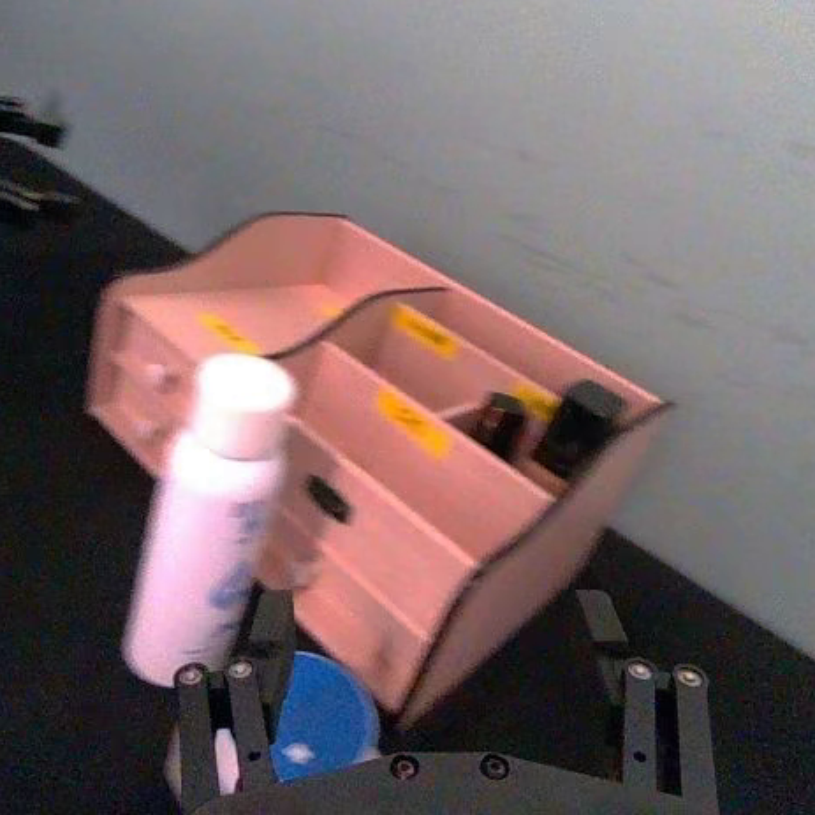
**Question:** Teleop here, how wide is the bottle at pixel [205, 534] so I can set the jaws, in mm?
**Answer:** 45 millimetres.

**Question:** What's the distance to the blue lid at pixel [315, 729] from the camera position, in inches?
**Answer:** 9.5 inches.

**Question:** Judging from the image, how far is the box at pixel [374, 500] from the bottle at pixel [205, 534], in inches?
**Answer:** 3.3 inches.

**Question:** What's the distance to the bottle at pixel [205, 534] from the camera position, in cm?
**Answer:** 25.3 centimetres.

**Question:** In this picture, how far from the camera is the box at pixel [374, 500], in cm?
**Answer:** 31.3 centimetres.

